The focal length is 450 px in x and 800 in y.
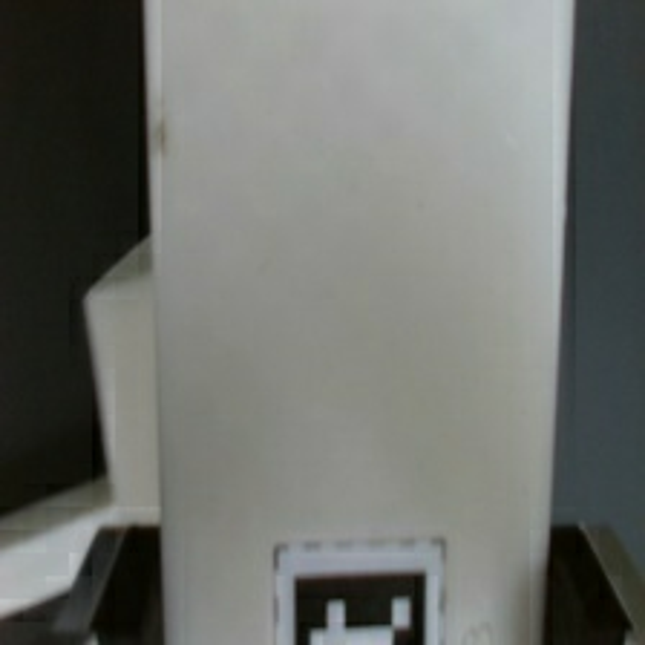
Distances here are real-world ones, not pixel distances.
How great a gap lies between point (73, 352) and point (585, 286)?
0.982ft

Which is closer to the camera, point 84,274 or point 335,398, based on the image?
point 335,398

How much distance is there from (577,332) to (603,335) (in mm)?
16

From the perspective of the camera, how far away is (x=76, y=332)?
10.18 inches

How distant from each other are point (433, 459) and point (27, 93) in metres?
0.254

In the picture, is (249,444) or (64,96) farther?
(64,96)

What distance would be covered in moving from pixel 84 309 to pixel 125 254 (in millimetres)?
29

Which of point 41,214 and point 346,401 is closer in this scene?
point 346,401

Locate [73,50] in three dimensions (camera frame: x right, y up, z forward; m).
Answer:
(-0.133, 0.079, 0.239)

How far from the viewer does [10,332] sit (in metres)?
0.256

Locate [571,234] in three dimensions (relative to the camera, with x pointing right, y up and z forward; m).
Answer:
(0.143, 0.027, 0.268)

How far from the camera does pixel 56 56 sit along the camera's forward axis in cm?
23.9

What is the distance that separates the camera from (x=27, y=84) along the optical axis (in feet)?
0.788

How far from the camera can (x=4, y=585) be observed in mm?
226

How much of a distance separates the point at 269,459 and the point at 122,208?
8.28 inches

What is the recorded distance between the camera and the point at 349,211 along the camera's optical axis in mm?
72

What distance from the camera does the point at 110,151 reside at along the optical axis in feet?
0.811

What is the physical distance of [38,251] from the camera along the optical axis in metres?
0.252

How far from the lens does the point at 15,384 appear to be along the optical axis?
0.260 metres

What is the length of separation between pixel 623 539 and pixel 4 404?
0.381 meters

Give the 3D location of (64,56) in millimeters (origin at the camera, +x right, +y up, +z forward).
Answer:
(-138, 77, 239)
